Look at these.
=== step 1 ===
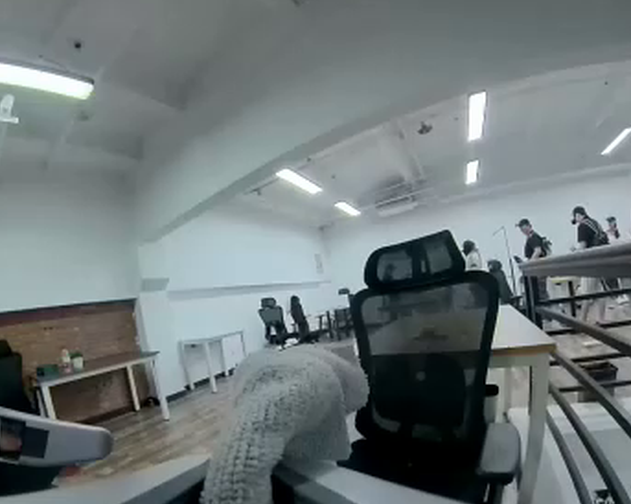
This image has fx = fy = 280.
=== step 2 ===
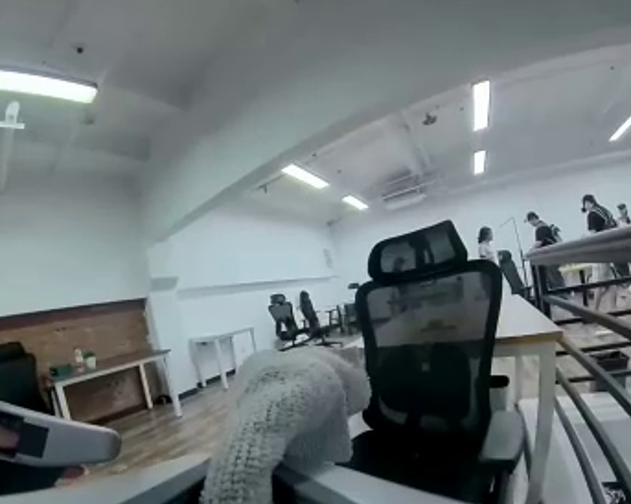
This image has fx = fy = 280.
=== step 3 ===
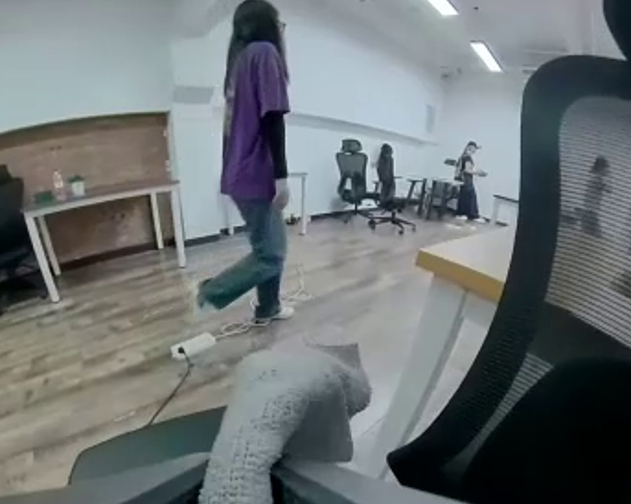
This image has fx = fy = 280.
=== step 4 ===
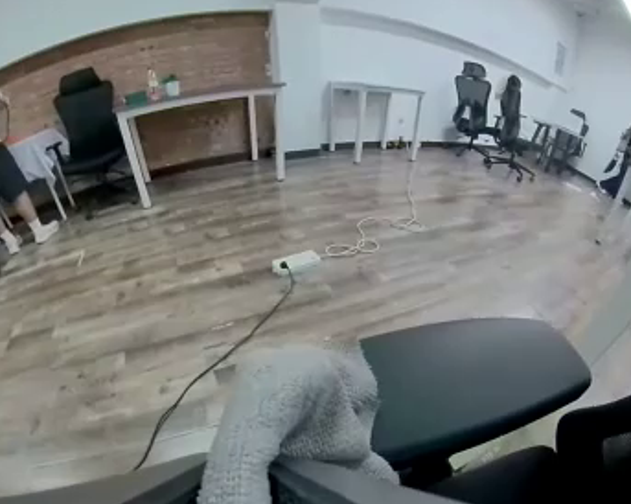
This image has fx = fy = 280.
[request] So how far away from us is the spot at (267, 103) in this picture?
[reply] That's 2.6 m.
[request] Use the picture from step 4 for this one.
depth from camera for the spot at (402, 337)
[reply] It's about 0.2 m away.
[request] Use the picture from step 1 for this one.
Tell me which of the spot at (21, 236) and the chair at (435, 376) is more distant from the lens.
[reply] The spot at (21, 236) is farther.
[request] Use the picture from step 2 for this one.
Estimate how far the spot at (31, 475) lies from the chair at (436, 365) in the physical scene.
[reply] 1.0 m or so.
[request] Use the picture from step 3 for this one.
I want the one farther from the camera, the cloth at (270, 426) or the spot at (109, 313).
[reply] The spot at (109, 313) is further away.
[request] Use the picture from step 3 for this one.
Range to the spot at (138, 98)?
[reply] Looks like 2.2 m.
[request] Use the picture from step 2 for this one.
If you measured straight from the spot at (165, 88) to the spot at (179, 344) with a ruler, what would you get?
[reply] The distance is about 3.0 m.
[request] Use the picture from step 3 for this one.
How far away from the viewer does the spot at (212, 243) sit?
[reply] It's about 2.9 m away.
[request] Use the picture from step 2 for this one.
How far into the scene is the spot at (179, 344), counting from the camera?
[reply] 3.1 m from the camera.
